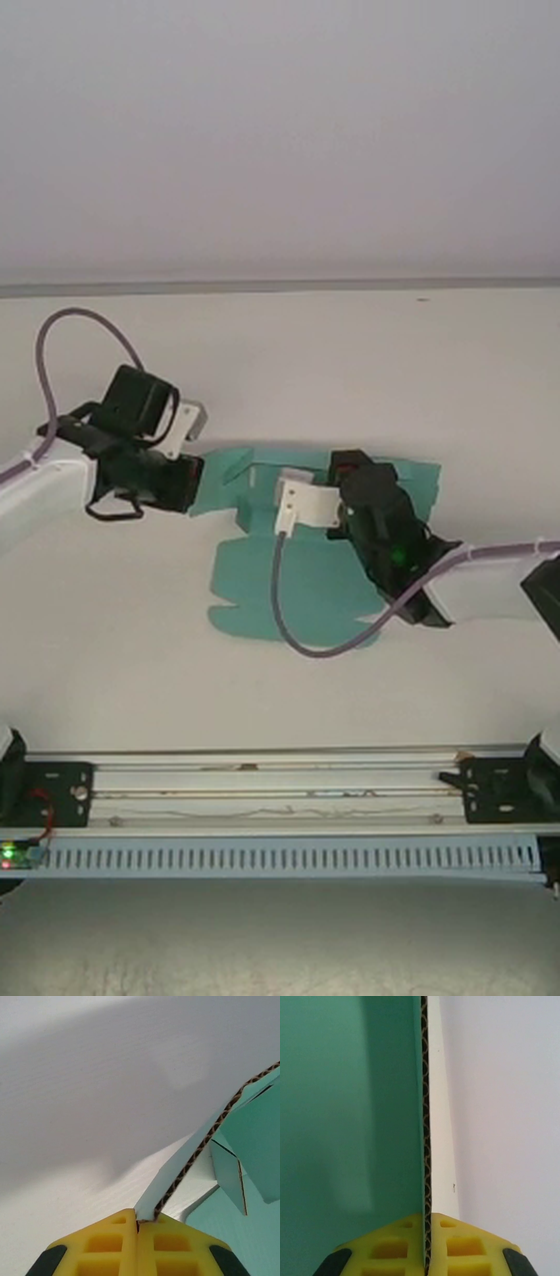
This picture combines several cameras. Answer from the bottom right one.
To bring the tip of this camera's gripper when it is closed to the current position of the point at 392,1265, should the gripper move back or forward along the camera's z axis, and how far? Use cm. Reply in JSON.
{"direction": "back", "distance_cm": 3.4}

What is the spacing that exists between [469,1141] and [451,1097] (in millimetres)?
111

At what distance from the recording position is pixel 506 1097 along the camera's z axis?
0.47m

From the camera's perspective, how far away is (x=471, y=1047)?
1.560ft

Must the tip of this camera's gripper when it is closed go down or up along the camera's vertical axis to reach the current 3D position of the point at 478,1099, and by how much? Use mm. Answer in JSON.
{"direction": "up", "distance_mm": 116}

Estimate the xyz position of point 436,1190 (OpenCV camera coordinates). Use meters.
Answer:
(0.028, 0.092, 0.383)

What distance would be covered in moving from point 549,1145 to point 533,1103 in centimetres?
9.2

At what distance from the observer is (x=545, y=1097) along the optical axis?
43.8cm

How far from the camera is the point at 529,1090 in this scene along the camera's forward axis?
0.45 meters

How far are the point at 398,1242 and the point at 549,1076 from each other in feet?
1.52

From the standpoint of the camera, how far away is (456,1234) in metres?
0.07

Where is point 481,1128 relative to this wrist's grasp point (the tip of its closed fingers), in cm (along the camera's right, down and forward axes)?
(13.4, -5.3, 40.9)

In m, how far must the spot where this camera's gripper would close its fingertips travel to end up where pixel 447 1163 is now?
0.37

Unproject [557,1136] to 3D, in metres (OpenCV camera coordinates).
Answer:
(0.271, 0.001, 0.444)

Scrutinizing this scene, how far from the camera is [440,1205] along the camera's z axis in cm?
39.9

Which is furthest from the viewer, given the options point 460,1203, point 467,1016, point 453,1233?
point 460,1203

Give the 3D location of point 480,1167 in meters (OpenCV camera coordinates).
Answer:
(0.140, 0.072, 0.521)

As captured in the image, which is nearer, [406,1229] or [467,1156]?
[406,1229]

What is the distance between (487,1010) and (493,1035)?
50 mm

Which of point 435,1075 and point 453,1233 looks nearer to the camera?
point 453,1233

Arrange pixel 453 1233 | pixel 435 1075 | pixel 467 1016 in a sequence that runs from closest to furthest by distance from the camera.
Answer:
pixel 453 1233 → pixel 435 1075 → pixel 467 1016

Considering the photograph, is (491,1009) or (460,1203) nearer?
(491,1009)

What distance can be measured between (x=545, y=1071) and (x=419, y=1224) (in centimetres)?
45.2

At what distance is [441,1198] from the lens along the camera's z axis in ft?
1.35

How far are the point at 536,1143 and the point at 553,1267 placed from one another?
284 millimetres

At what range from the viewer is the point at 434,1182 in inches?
14.81

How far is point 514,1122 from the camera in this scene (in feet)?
1.55
